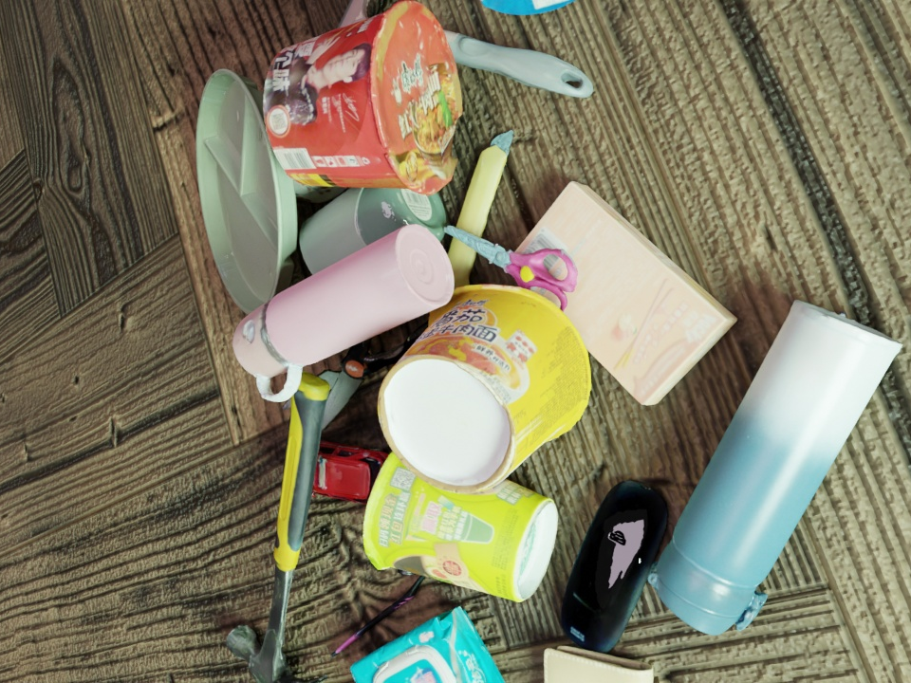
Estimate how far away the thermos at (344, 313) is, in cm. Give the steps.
Edges: (242, 368), (443, 248)
Actual size across the view ≈ 18.6 cm
Apparent size = √((443 - 242)² + (368 - 248)²) = 234 px
Focal length ≈ 870 px
Distance = focal length · actual size / apparent size = 870 · 18.6 / 234 = 69.2 cm
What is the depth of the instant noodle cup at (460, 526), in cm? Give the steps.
Edges: (365, 505), (554, 548)
Actual size across the view ≈ 15.0 cm
Apparent size = √((554 - 365)² + (548 - 505)²) = 194 px
Distance = focal length · actual size / apparent size = 870 · 15.0 / 194 = 67.3 cm
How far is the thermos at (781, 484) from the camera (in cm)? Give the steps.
Edges: (853, 320), (689, 625)
Actual size across the view ≈ 22.1 cm
Apparent size = √((853 - 689)² + (625 - 320)²) = 346 px
Distance = focal length · actual size / apparent size = 870 · 22.1 / 346 = 55.6 cm
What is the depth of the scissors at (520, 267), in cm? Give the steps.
Edges: (449, 225), (572, 291)
Actual size across the view ≈ 10.8 cm
Apparent size = √((572 - 449)² + (291 - 225)²) = 140 px
Distance = focal length · actual size / apparent size = 870 · 10.8 / 140 = 67.1 cm
